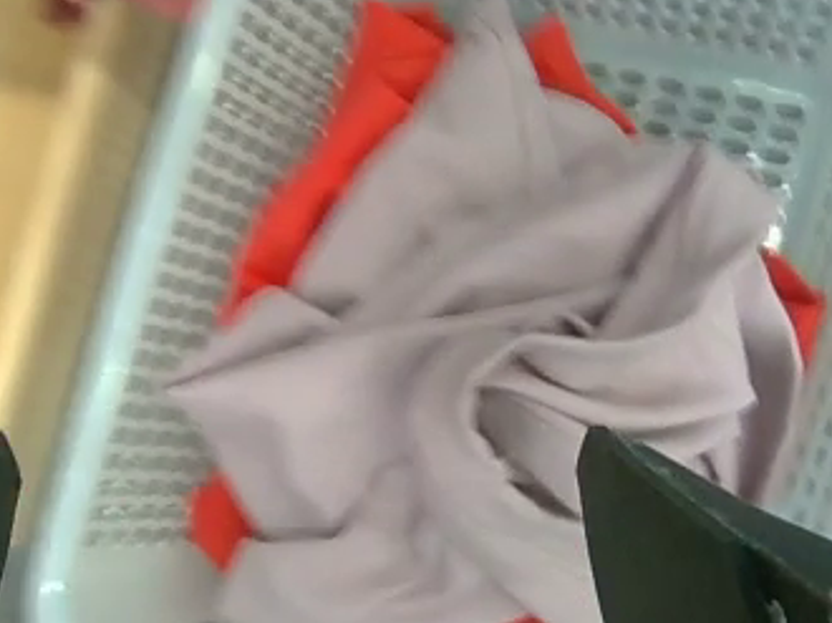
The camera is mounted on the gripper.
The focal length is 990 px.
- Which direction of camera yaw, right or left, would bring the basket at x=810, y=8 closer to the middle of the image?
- Right
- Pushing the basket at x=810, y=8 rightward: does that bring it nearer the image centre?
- No
